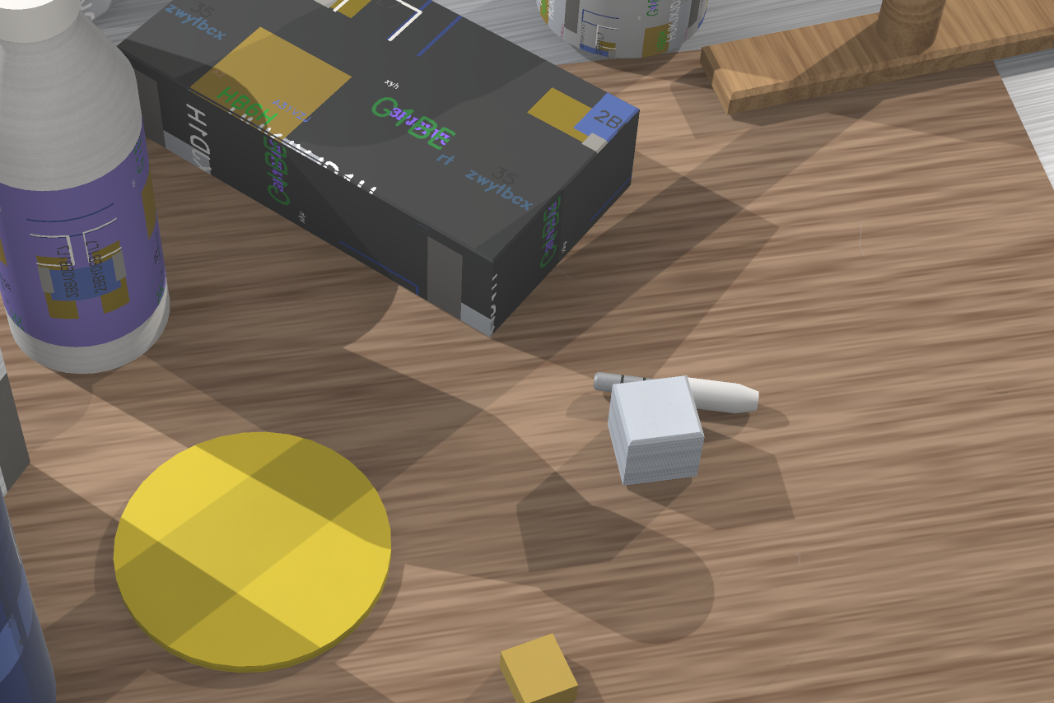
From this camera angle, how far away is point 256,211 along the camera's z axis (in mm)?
746

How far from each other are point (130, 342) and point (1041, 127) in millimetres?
357

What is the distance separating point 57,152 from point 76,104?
16 millimetres

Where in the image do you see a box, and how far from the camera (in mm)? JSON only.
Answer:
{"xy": [391, 137], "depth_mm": 714}

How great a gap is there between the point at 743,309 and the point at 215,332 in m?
0.186

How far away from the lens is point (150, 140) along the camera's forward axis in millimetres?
765

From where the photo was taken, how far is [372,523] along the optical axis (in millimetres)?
661

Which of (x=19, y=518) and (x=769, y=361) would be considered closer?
(x=19, y=518)

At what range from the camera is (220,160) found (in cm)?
74.3

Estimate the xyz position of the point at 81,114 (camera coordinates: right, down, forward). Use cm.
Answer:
(-13.3, -7.1, 61.1)

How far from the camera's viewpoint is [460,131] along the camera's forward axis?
71.7 cm

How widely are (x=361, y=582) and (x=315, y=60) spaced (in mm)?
200

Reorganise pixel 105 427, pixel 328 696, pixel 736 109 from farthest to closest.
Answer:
pixel 736 109, pixel 105 427, pixel 328 696

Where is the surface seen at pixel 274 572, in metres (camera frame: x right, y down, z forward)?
(-0.080, 0.070, 0.648)

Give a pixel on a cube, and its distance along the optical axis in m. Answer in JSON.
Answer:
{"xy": [655, 430], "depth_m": 0.662}

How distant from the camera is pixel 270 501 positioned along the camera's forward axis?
66.4 centimetres

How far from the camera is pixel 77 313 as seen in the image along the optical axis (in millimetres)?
671

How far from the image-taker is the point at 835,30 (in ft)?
2.625
